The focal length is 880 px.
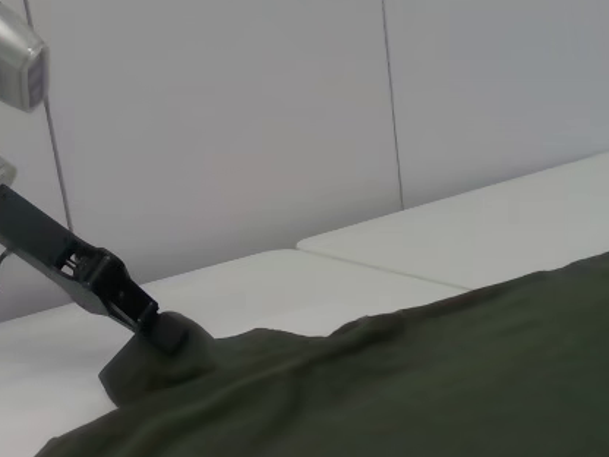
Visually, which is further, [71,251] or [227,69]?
[227,69]

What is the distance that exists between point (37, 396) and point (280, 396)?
192mm

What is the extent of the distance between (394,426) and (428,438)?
0.022 metres

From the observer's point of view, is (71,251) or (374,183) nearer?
(71,251)

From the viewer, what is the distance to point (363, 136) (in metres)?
1.038

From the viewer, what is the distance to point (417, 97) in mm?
1069

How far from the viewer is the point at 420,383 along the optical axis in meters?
0.532

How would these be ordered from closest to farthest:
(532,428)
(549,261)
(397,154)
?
(532,428) < (549,261) < (397,154)

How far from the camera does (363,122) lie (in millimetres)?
1035

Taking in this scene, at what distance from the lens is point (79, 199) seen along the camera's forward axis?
0.874 metres

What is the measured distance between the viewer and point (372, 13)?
1016 mm

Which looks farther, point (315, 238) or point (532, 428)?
point (315, 238)

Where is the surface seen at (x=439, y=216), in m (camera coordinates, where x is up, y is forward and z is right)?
(0.014, 0.998, 0.151)

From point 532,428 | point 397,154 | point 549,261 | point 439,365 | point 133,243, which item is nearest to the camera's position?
point 532,428

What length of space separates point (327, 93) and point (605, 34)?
0.429 m

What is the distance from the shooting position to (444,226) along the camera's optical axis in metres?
0.945

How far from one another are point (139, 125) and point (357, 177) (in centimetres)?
27.7

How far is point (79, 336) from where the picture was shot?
2.383ft

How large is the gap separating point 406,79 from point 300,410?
2.079ft

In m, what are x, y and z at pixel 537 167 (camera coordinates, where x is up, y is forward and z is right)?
(0.080, 1.184, 0.307)

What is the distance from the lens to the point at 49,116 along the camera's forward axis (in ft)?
2.777

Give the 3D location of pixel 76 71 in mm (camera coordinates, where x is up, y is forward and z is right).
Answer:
(153, 855, -221)

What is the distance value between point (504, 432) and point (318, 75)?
609 millimetres
